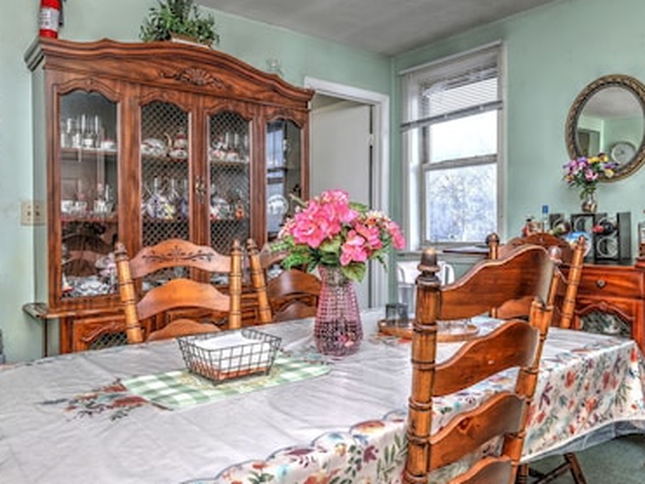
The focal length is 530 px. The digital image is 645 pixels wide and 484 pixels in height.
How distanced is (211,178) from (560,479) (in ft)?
7.47

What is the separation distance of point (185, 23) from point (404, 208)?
2.11 metres

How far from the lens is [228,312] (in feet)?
6.21

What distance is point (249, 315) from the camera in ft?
9.50

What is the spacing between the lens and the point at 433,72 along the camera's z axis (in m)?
3.98

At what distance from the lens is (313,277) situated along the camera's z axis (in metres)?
2.10

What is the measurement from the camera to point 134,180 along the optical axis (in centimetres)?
274

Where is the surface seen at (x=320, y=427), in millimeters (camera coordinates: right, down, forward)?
(-1, 332, 967)

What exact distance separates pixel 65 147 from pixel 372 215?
1.76 m

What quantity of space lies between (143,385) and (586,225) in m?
2.54

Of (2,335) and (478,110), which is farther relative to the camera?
(478,110)

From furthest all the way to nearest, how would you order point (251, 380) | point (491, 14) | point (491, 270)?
1. point (491, 14)
2. point (251, 380)
3. point (491, 270)

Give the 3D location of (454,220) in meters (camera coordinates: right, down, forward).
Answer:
(0.99, -0.16, 3.90)

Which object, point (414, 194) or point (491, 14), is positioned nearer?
point (491, 14)

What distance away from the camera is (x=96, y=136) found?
8.82 ft

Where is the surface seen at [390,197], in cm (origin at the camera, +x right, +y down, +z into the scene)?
(55, -36, 425)

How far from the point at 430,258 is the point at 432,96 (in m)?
3.47

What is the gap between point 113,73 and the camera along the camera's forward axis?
2.64 meters

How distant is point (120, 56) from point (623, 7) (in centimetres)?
272

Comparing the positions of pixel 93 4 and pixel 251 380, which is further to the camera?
pixel 93 4

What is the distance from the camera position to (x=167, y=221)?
2.89 m

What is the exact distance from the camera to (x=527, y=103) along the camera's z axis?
3340mm

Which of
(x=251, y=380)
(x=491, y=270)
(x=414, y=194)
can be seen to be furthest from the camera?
(x=414, y=194)
